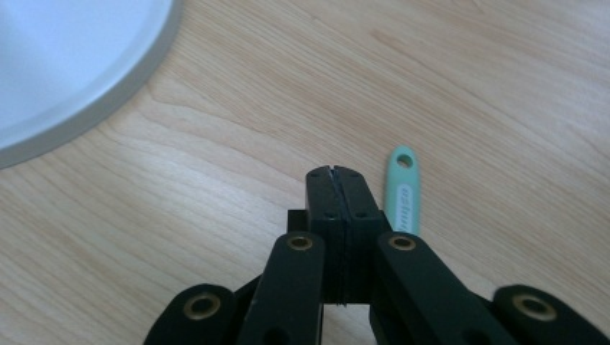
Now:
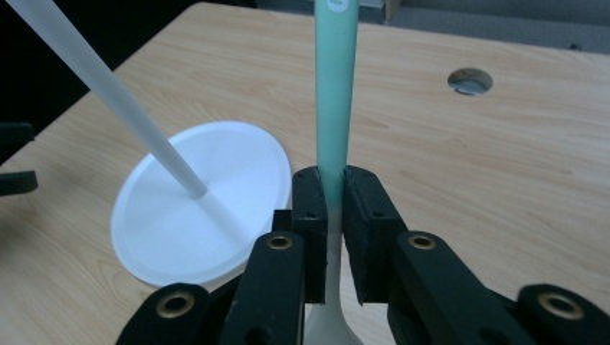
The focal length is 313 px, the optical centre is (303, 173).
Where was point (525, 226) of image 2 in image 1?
[559, 145]
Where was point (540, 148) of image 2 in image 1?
[592, 34]
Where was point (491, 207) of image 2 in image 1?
[509, 109]
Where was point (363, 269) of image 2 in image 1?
on the gripper
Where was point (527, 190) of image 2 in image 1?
[566, 92]
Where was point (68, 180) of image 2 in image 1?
out of view
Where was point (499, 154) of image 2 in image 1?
[530, 33]
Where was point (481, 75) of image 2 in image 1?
out of view
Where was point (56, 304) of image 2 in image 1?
out of view
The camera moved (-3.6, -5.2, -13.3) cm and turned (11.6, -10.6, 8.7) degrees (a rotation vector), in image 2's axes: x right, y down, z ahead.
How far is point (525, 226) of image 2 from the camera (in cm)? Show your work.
Match in image 1: (559, 145)
Lens distortion: small
With the camera's turn undone = (559, 145) rotated by (-11.6, 10.6, -8.7) degrees = (666, 159)
Shift in x = 666 - 525 = 141 px
Pixels from centre = 666 - 303 = 363 px
Depth = (focal length · move right - pixels from centre · move ahead) / shift = (313 · (-3.6) - 363 · (-13.3)) / 141 = (-1126.8 - (-4827.9)) / 141 = 3701.1 / 141 = 26.2 cm
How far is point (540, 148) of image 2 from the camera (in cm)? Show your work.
Match in image 1: (592, 34)
Lens distortion: small
With the camera's turn undone = (592, 34) rotated by (-11.6, 10.6, -8.7) degrees = (662, 34)
Shift in x = 662 - 540 = 122 px
Pixels from centre = 662 - 303 = 359 px
Depth = (focal length · move right - pixels from centre · move ahead) / shift = (313 · (-3.6) - 359 · (-13.3)) / 122 = (-1126.8 - (-4774.7)) / 122 = 3647.9 / 122 = 29.9 cm
